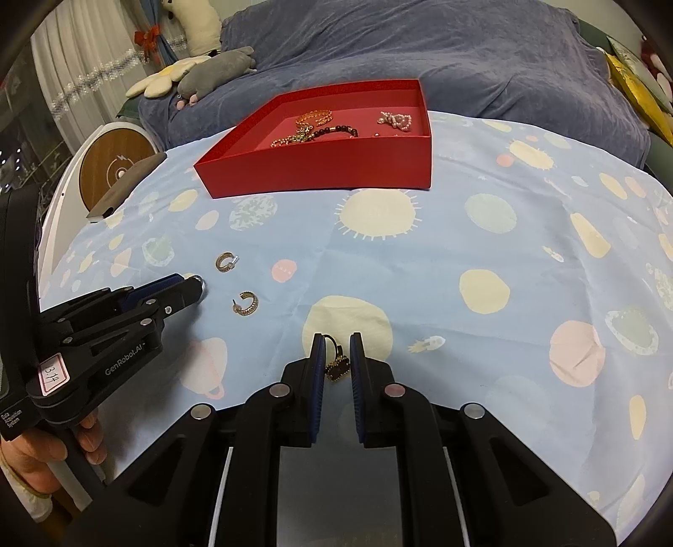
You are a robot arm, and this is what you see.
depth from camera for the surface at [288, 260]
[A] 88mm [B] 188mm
[B]
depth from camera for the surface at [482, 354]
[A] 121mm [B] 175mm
[A]
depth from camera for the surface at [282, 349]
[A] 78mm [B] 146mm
[B]
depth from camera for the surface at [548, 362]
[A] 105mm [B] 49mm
[A]
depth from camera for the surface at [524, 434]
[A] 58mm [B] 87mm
[B]
